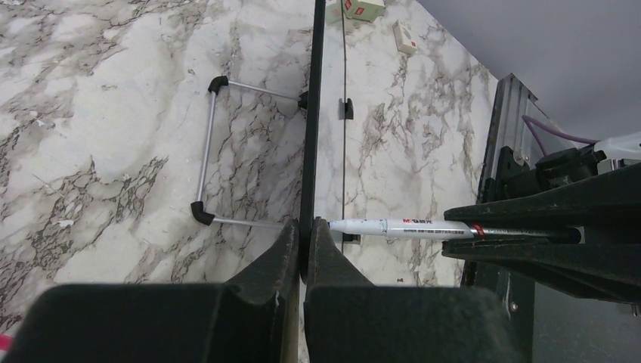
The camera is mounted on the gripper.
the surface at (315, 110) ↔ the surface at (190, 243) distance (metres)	0.196
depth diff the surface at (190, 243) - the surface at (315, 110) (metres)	0.136
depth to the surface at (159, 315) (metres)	0.032
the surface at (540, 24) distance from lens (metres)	0.610
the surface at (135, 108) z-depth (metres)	0.302
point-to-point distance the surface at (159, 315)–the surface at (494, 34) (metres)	0.782
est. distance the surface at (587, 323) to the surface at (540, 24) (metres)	0.538
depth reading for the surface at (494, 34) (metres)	0.651
